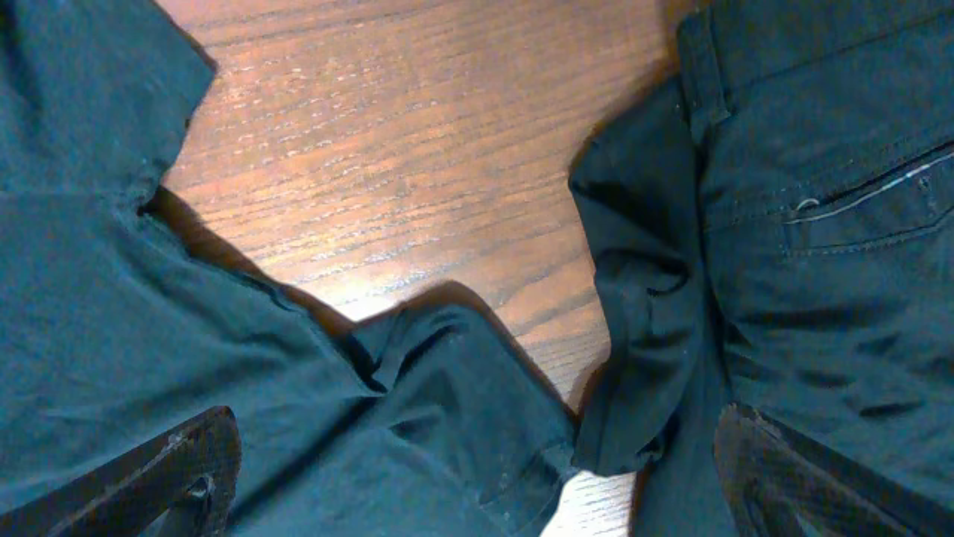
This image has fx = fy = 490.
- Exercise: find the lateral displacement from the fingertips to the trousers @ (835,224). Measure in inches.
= right: 6.4
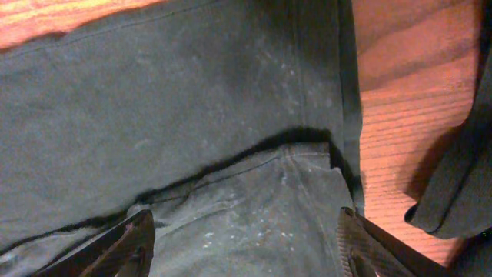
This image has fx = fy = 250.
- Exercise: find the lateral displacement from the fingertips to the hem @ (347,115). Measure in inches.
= right: 2.4
